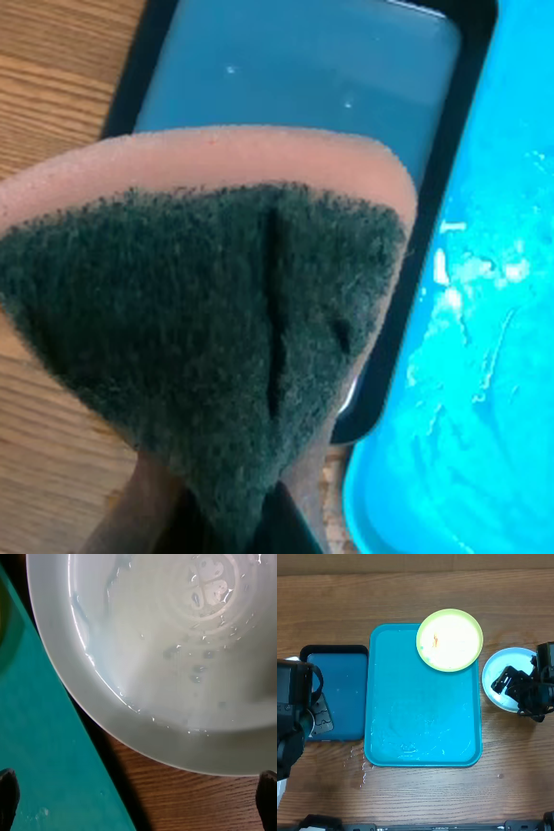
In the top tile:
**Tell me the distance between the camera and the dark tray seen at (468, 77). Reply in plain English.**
In camera coordinates, the dark tray seen at (468, 77) has a depth of 369 millimetres.

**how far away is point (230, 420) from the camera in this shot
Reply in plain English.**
The picture puts point (230, 420) at a depth of 80 millimetres.

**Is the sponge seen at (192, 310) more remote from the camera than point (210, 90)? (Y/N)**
N.

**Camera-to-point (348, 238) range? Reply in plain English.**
In this image, the depth of point (348, 238) is roughly 82 millimetres.

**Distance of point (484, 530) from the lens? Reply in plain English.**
Relative to the camera, point (484, 530) sits at a depth of 351 millimetres.

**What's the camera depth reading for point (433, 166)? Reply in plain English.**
From the viewpoint of this photo, point (433, 166) is 367 millimetres away.

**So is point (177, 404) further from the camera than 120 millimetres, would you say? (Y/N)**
N.

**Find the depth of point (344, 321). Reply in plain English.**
The z-distance from the camera to point (344, 321) is 85 millimetres.

